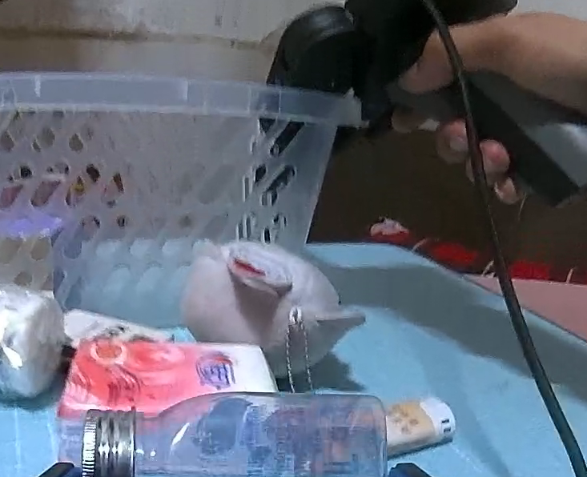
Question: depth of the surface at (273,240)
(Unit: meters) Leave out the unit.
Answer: 0.327

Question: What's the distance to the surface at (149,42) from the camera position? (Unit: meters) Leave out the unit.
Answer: 1.135

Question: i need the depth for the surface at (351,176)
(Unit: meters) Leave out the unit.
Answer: 1.302

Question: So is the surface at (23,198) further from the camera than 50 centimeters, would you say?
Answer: no

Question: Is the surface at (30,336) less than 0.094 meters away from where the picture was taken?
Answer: no

